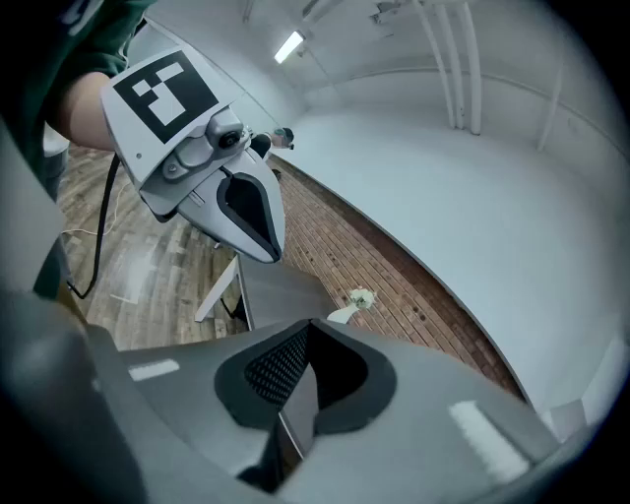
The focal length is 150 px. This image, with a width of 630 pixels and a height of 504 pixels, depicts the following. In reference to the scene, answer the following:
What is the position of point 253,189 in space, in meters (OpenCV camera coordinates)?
(-0.059, -0.057, 0.133)

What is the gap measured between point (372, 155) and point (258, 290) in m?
1.626

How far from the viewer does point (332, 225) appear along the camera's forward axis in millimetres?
1523

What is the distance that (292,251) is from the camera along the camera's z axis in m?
1.724

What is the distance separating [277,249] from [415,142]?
5.680 ft

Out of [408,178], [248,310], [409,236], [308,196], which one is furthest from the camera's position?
[308,196]

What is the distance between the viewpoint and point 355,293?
81.7 cm

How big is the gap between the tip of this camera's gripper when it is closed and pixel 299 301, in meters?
0.758

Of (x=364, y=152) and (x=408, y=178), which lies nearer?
(x=408, y=178)

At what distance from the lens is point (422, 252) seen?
843 millimetres

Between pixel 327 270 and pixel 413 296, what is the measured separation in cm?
75.2

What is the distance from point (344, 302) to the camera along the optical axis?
116.4cm

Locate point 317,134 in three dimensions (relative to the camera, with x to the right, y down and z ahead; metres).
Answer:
(0.052, -2.006, 2.241)

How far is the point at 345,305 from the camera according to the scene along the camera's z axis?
115.0cm

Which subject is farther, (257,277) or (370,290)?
(370,290)

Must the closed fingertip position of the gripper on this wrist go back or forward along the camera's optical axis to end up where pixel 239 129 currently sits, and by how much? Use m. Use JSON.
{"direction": "back", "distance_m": 0.027}

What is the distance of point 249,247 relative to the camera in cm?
13.0

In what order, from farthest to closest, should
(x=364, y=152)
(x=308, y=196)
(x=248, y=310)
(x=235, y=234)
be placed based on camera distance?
1. (x=308, y=196)
2. (x=364, y=152)
3. (x=248, y=310)
4. (x=235, y=234)

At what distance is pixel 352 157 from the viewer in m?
1.524

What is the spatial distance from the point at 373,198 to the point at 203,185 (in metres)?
1.311

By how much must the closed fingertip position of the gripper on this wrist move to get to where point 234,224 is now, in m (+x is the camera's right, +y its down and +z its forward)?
(-0.061, -0.073, 0.011)

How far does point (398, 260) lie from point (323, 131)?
95.33 inches

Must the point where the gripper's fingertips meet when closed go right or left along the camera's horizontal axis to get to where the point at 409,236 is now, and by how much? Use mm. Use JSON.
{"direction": "right", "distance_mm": 660}

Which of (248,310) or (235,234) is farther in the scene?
(248,310)

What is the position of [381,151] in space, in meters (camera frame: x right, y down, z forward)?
(0.690, -1.010, 1.305)

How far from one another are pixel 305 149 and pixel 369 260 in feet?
7.170

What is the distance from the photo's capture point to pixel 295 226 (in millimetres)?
1855
